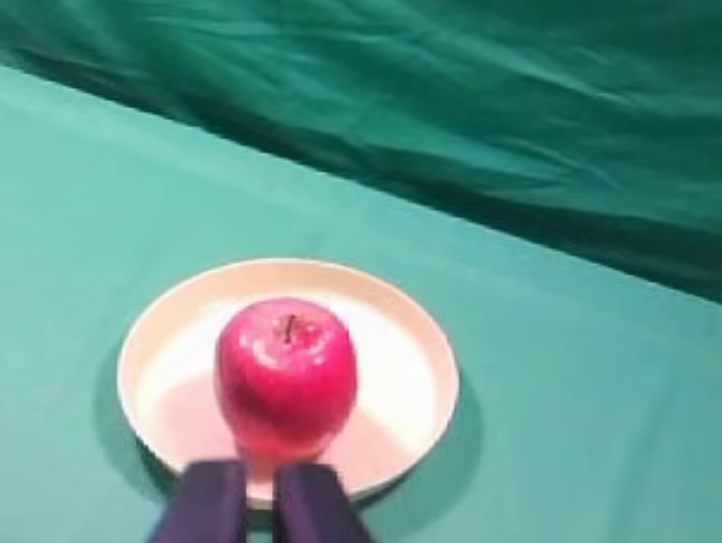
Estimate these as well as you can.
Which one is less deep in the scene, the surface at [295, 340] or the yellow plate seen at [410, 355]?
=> The surface at [295, 340] is the nearer one.
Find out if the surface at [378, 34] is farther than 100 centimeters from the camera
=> No.
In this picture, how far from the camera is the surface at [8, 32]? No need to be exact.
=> 96 centimeters or so.
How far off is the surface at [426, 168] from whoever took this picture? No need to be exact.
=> The surface at [426, 168] sits about 83 centimeters away.
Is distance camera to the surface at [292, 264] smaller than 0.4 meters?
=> No.
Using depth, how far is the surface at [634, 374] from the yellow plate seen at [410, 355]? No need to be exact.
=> I get 13 centimeters.
